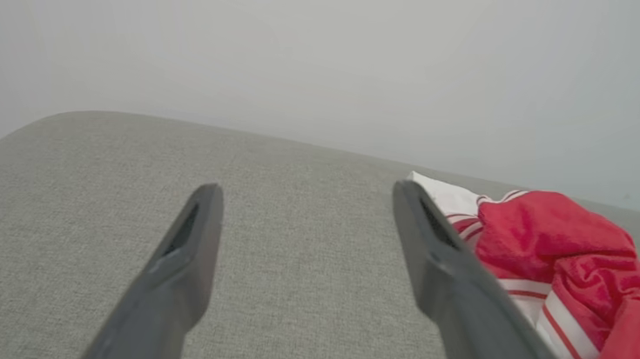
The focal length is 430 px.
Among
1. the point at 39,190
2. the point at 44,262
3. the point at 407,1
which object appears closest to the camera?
the point at 44,262

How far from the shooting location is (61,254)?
0.303m

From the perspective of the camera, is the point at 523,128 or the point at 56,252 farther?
the point at 523,128

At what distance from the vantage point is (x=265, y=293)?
302 millimetres

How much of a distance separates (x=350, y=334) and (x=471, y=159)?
526 mm

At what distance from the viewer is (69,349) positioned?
0.807ft

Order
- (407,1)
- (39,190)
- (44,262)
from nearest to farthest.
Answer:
(44,262) < (39,190) < (407,1)

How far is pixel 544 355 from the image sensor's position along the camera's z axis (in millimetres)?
64

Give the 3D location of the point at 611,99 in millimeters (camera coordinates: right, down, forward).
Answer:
(468, -127, 682)

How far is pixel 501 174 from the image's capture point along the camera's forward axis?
2.460 ft

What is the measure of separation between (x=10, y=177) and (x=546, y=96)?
0.718m

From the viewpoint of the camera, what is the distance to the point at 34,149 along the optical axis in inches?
16.76

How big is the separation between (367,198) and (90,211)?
0.245 m

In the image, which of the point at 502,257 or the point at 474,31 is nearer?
the point at 502,257

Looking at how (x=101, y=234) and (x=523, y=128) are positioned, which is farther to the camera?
(x=523, y=128)

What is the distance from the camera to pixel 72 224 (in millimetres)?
330

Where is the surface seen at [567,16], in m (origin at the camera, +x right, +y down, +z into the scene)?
(0.366, -0.240, 0.616)

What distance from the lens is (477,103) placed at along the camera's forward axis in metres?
0.686

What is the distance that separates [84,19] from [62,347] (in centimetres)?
55.2

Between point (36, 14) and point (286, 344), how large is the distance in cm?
64.8

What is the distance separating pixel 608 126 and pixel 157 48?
0.740 meters

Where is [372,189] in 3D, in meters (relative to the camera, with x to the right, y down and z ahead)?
(0.054, 0.010, 0.452)

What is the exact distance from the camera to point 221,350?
0.859ft
